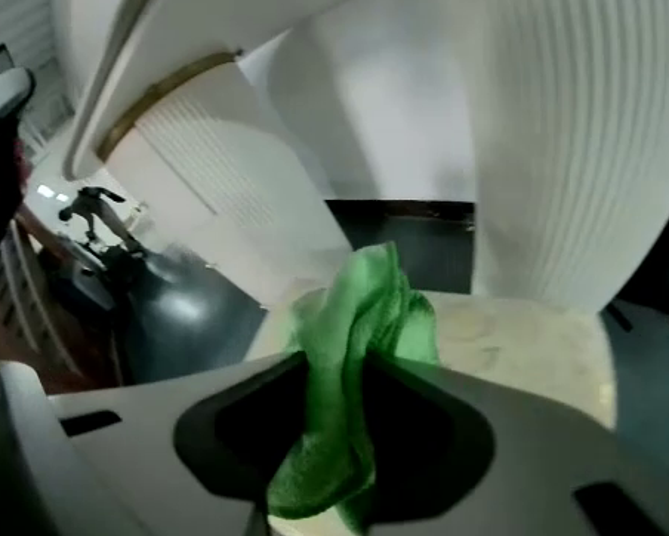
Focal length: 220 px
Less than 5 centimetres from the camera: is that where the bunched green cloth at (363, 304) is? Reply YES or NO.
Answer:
NO
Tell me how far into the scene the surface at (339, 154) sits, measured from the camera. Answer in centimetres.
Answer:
71.4 centimetres
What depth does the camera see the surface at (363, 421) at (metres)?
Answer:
0.095 metres
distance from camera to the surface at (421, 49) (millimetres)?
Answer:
352 millimetres
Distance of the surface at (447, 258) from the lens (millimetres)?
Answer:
658 millimetres
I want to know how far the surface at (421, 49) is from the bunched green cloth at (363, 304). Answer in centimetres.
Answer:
59.4 centimetres
